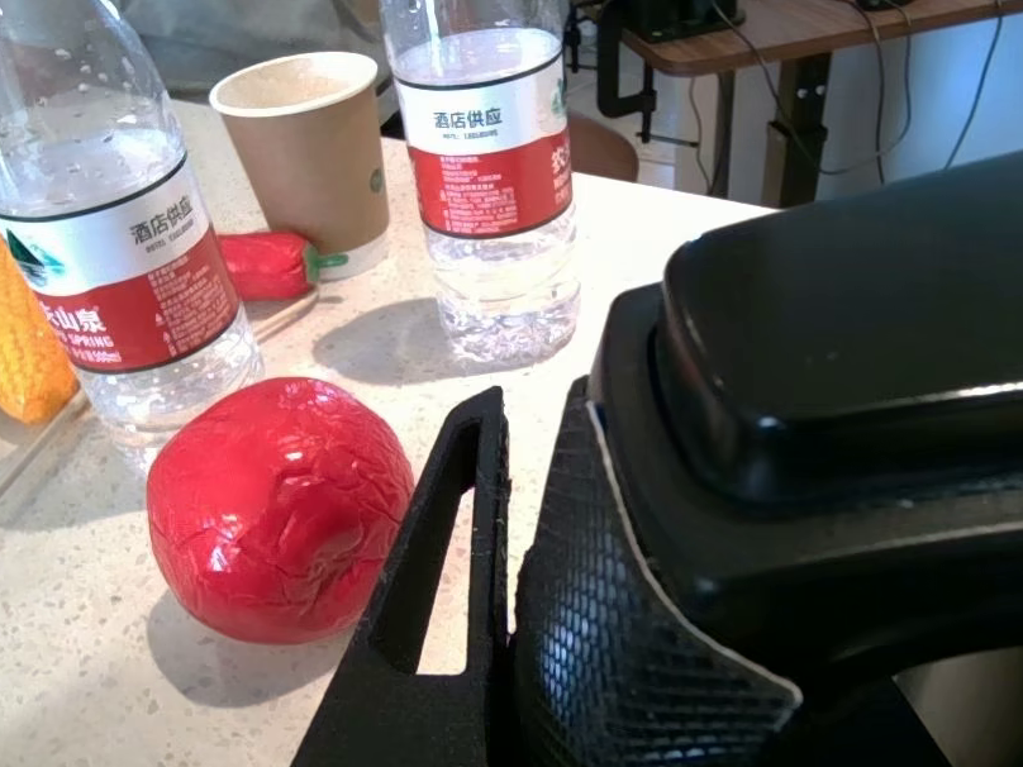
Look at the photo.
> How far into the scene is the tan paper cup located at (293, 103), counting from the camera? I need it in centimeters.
Somewhere near 40.1cm.
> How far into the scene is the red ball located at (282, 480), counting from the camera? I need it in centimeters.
Somewhere near 22.5cm.
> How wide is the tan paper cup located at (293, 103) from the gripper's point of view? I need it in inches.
I'd estimate 2.6in.
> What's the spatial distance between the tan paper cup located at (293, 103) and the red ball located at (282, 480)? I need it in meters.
approx 0.257m
